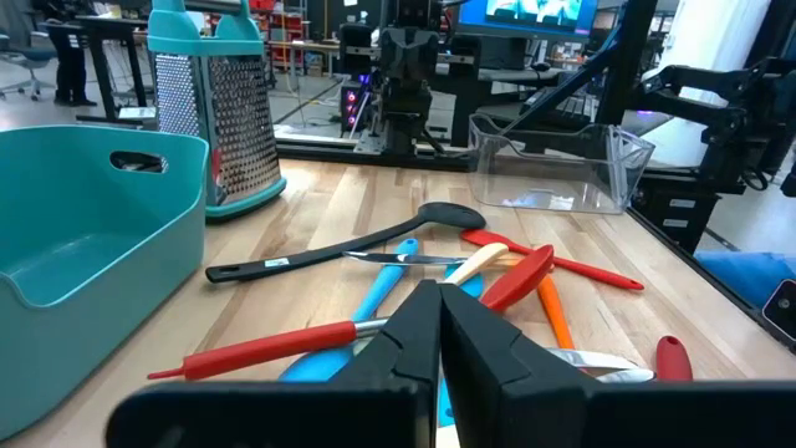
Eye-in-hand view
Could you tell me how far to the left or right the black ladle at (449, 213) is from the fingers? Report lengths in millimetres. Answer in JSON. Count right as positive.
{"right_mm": 50}
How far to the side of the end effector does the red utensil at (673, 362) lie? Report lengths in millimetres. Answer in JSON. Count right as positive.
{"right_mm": 196}
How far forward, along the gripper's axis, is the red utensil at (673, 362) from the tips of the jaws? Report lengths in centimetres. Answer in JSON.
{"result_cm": 15.5}
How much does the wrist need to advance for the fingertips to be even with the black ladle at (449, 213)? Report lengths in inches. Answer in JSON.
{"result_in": 15.6}
